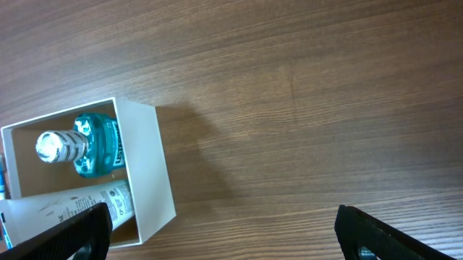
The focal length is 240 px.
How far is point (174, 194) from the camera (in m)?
0.384
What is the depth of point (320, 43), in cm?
35.0
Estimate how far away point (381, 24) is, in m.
0.335
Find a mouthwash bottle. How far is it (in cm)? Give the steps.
Location: (87, 145)
Opposite edges: (74, 122), (84, 177)
Span in the image = sqrt((84 - 74)**2 + (177 - 122)**2) = 56 px
Physical span ~ 6.3 cm
Depth = focal length * physical span / span in the image = 240 * 6.3 / 56 = 27.0 cm
